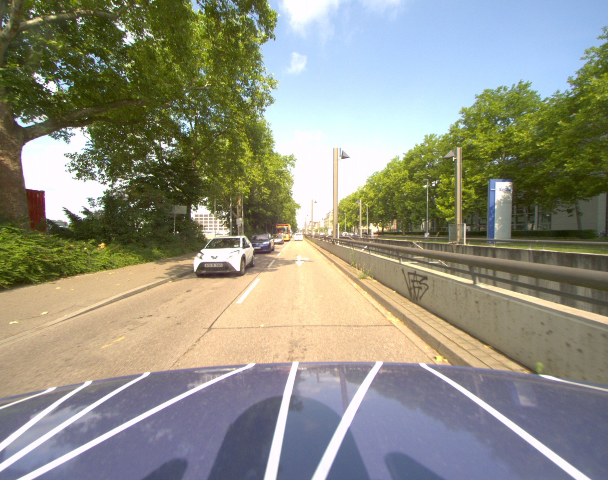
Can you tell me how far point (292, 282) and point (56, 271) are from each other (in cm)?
745

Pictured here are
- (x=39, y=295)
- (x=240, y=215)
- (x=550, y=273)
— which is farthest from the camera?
(x=240, y=215)

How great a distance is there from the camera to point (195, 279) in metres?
8.71

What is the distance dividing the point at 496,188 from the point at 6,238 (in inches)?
1510

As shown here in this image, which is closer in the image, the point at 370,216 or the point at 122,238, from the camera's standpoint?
the point at 122,238

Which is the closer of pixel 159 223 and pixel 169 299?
pixel 169 299

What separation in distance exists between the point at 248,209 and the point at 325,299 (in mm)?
39793

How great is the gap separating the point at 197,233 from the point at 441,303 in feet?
64.6

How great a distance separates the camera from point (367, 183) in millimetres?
72874

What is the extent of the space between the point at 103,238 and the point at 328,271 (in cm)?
1016

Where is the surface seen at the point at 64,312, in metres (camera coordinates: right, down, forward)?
(-5.07, 1.52, 5.07)

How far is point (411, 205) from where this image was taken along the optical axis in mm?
41171

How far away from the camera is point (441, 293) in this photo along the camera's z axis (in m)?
3.77

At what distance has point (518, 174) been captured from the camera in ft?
92.1

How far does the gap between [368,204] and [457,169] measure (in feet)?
119

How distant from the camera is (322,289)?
7.36 m

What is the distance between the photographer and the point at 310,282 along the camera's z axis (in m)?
8.42

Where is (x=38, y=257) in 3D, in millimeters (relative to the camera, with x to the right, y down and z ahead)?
(-7874, 504, 7085)

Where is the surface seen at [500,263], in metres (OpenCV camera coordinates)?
(9.66, 1.14, 12.53)

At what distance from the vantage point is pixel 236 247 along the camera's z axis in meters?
10.4

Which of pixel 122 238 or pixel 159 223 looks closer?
pixel 122 238

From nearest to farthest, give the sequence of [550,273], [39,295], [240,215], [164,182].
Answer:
[39,295], [550,273], [164,182], [240,215]

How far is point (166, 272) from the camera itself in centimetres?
991
